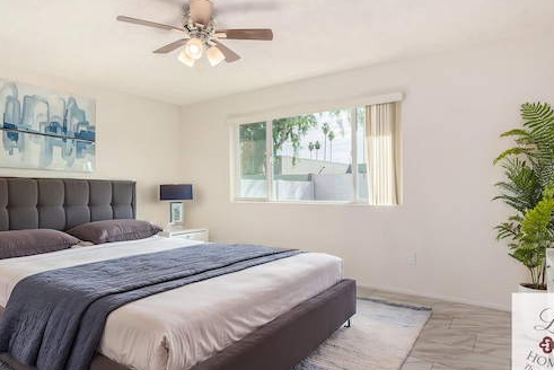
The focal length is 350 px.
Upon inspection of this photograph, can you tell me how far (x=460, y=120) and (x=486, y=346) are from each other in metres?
2.02

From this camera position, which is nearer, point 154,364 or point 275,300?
point 154,364

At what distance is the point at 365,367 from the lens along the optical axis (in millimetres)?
2263

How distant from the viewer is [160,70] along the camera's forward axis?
13.1 ft

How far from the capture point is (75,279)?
2.21m

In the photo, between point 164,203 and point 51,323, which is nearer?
point 51,323

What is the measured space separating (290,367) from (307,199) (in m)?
2.67

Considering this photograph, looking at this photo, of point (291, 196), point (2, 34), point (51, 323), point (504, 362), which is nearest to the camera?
point (51, 323)

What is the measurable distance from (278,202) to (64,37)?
291 centimetres

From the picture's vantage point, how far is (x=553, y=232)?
8.71 feet

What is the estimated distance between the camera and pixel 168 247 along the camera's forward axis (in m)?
3.43

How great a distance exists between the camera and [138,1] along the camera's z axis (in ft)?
8.26

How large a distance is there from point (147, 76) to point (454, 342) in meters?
4.08

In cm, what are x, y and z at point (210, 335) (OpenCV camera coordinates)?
(-32, 73, 172)

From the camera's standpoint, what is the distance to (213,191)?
5286 millimetres

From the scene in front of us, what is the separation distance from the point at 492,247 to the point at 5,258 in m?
4.29

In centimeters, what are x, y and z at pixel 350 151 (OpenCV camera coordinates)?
(88, -40, 418)

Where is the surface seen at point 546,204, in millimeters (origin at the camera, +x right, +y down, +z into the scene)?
(1893, 138, 2434)

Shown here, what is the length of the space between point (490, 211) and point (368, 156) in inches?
51.9

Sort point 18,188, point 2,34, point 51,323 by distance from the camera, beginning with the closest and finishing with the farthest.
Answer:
point 51,323, point 2,34, point 18,188

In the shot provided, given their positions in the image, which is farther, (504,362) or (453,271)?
(453,271)

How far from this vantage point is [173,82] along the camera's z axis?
4.45 m

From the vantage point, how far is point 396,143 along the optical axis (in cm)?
376
